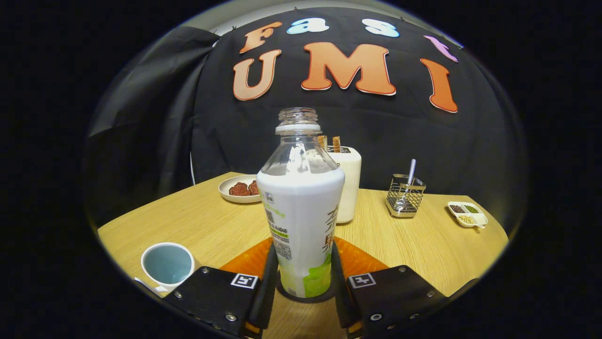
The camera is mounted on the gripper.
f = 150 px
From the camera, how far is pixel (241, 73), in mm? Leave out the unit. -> 542
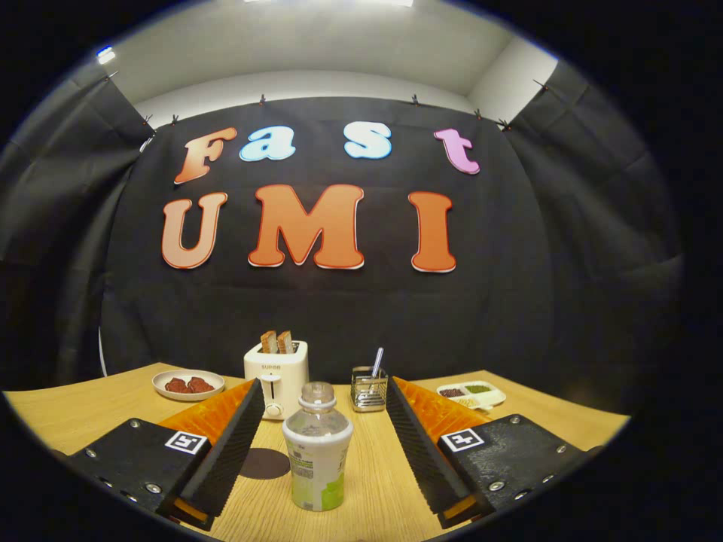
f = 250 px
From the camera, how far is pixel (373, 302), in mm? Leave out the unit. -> 685
